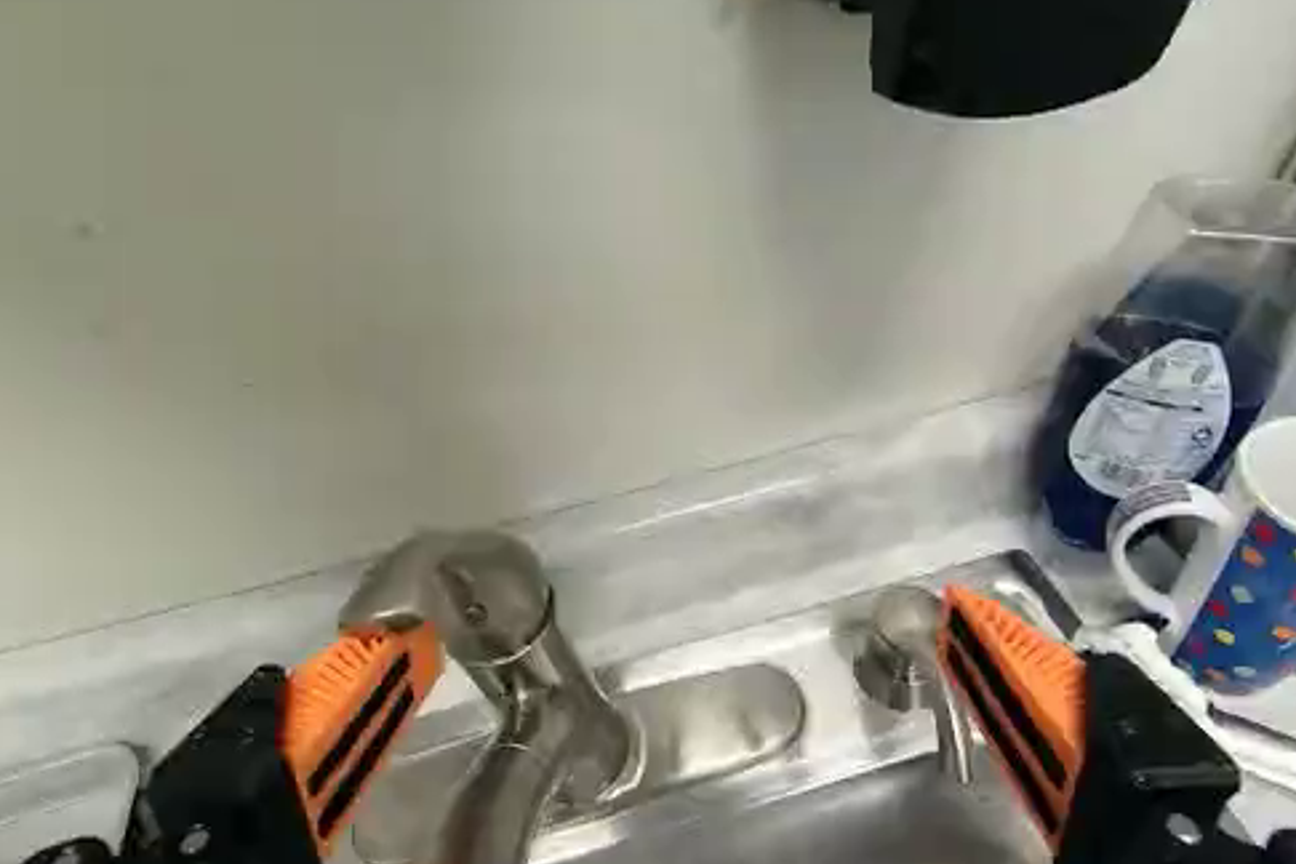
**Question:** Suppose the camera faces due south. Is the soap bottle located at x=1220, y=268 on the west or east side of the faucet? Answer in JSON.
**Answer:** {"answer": "west"}

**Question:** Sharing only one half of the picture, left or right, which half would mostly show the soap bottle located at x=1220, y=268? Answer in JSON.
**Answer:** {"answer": "right"}

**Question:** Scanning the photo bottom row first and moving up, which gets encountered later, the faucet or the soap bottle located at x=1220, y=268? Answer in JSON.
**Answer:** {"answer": "the soap bottle"}

